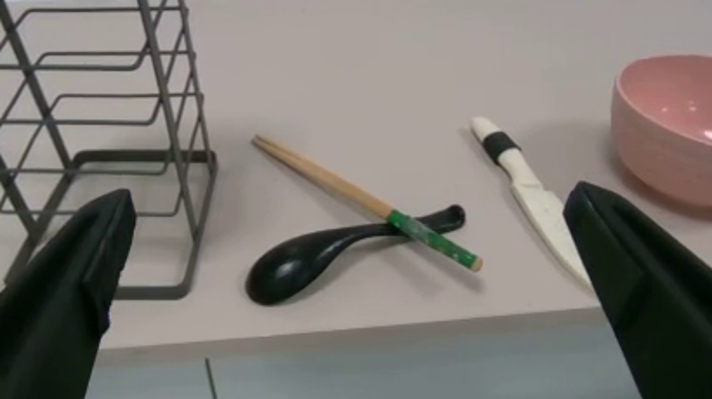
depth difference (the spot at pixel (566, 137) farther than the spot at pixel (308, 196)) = 83 millimetres
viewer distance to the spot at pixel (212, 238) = 394 millimetres
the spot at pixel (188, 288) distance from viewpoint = 353 millimetres
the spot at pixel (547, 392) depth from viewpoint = 440 millimetres
